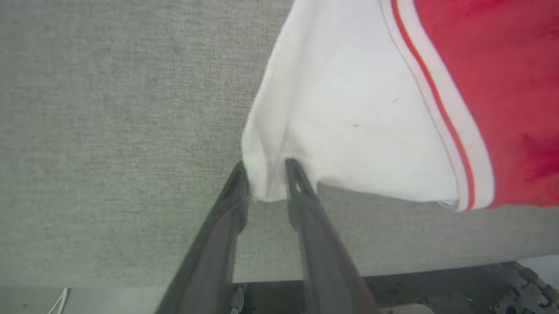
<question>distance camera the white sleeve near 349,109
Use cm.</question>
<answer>Somewhere near 11.1 centimeters.</answer>
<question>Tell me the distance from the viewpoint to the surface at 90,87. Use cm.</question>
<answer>Depth: 9.8 centimeters.</answer>
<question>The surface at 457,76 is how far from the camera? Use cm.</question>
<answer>11.2 centimeters from the camera.</answer>
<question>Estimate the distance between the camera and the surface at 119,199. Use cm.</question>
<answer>About 10.5 centimeters from the camera.</answer>
